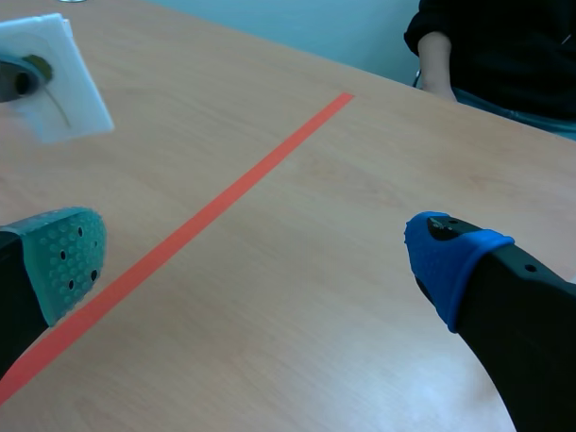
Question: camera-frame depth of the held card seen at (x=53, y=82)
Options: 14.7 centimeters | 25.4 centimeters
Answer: 25.4 centimeters

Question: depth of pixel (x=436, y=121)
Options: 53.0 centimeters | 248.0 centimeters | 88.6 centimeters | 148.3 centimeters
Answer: 53.0 centimeters

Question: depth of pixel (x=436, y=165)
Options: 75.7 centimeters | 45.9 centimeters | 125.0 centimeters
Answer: 45.9 centimeters

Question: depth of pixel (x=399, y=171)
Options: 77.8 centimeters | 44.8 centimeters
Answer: 44.8 centimeters

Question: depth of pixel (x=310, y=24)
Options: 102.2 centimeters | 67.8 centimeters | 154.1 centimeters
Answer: 102.2 centimeters

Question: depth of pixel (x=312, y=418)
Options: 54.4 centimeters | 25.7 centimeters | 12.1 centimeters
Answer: 25.7 centimeters

